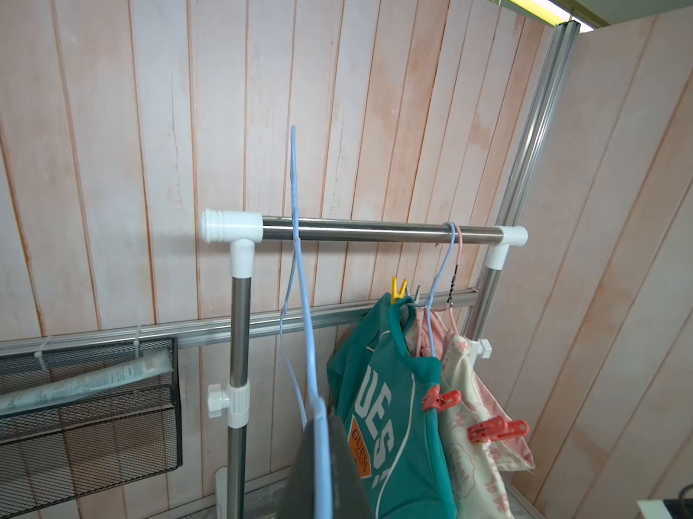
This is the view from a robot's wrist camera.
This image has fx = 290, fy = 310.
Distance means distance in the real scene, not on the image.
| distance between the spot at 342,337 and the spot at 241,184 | 0.37 m |
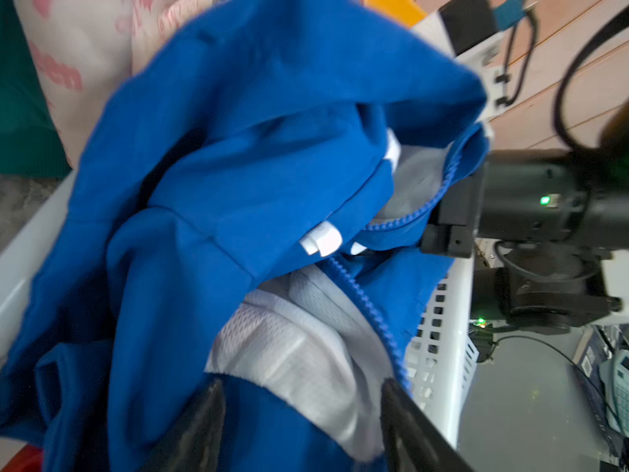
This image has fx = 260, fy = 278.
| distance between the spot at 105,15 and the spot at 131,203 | 0.06 m |
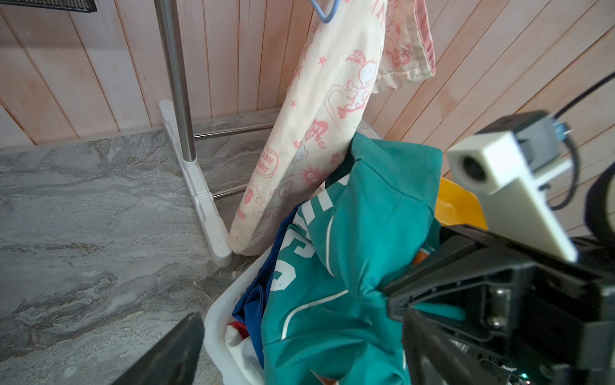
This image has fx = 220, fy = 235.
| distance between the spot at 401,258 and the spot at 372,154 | 0.09 m |
